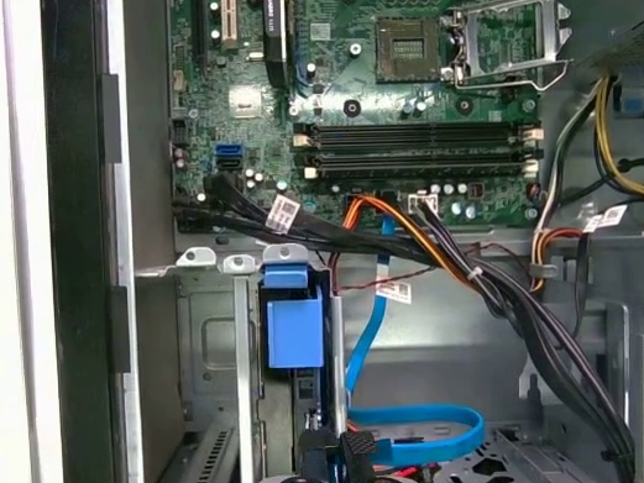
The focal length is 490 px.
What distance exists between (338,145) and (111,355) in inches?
7.93

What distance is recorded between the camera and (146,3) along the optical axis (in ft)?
0.909

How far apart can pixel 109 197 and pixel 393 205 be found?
16.7 centimetres

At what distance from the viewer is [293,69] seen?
12.15 inches

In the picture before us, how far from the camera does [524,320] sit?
25.7 cm

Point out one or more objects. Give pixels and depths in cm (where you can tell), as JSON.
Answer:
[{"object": "blue flat cable", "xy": [440, 449]}, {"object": "disk", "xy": [294, 329], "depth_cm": 18.8}]

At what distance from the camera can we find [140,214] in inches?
9.90

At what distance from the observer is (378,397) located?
348 mm

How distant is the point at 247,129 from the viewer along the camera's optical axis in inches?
12.94

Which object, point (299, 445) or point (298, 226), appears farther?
point (298, 226)

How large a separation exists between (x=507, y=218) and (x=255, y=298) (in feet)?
0.691

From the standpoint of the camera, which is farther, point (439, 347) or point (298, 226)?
point (439, 347)

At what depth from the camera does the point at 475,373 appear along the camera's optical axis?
0.351 metres

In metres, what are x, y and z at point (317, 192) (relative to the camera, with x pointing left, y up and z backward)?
(0.003, 0.033, -0.329)

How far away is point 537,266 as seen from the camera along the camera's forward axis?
0.314 m

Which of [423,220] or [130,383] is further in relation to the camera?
[423,220]

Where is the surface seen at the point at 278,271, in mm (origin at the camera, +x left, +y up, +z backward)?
(16, -11, -186)

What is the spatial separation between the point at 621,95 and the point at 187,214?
306mm
